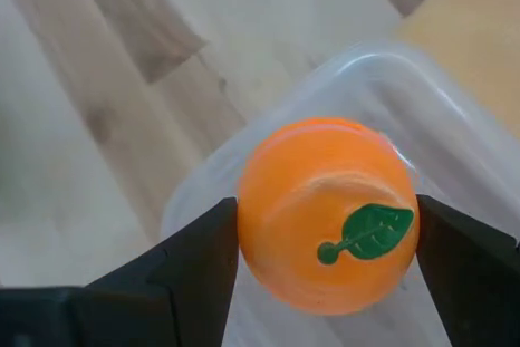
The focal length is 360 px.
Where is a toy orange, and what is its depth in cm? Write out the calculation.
Position in the image: (328, 218)
Edge pixels: (328, 118), (328, 314)
Apparent size = 314 - 118 = 196 px
Real size: about 5.1 cm
Distance from the camera = focal length * real size / apparent size = 360 * 5.1 / 196 = 9.4 cm
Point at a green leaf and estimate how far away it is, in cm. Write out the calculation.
Position in the image: (377, 224)
Edge pixels: (347, 217), (384, 254)
Apparent size = sqrt((384 - 347)^2 + (254 - 217)^2) = 52 px
Real size: about 1.3 cm
Distance from the camera = focal length * real size / apparent size = 360 * 1.3 / 52 = 9.0 cm
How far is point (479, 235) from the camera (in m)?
0.077
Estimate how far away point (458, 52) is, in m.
0.162
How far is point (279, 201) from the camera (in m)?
0.086
